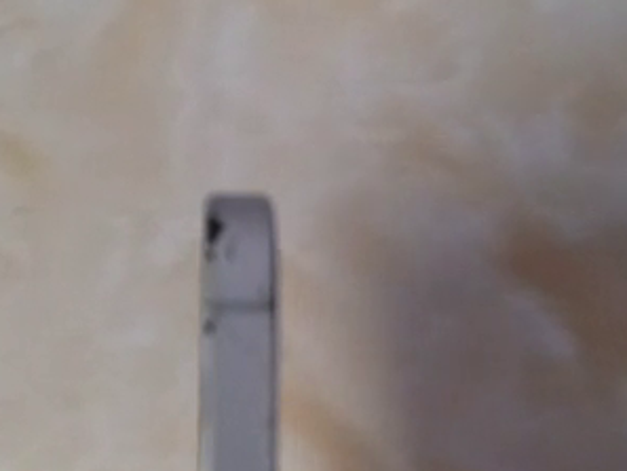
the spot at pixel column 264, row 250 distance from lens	0.114 meters
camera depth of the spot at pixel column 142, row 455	0.212 meters
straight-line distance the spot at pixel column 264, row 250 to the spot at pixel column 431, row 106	0.093 meters
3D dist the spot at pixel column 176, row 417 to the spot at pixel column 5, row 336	0.048 meters
